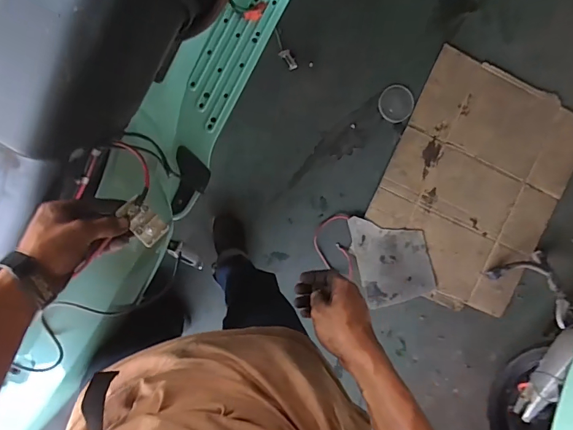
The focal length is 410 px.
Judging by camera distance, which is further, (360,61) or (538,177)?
(538,177)

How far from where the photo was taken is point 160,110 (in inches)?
32.79

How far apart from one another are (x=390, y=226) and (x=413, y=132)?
1.036ft

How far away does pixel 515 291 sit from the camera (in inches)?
59.26

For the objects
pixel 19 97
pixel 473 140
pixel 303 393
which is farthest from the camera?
pixel 473 140

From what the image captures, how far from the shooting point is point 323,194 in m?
1.369

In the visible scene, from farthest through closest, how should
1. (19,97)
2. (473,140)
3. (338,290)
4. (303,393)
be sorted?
(473,140) → (338,290) → (303,393) → (19,97)

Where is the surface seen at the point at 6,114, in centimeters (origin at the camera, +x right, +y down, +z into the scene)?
(-22.6, -8.1, 32.2)

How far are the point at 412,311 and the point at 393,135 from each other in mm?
605

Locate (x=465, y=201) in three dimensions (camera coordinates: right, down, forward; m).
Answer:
(0.612, -0.047, 1.454)

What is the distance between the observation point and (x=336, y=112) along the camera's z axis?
1.344m

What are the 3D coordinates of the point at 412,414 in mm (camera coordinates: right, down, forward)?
(118, 187, 396)

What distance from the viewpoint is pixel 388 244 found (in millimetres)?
1407

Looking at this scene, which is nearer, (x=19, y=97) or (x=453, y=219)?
(x=19, y=97)

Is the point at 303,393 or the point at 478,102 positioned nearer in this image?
the point at 303,393

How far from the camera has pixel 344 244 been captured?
1.382 meters

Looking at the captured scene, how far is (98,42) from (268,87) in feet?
3.252

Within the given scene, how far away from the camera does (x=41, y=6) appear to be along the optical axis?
0.930ft

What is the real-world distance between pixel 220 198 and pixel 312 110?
0.403 m

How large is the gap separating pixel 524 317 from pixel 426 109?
0.804 m

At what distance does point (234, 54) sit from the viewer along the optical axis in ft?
2.995

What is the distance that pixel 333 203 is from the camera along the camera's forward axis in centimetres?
137.5

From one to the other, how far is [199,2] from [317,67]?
0.852 metres
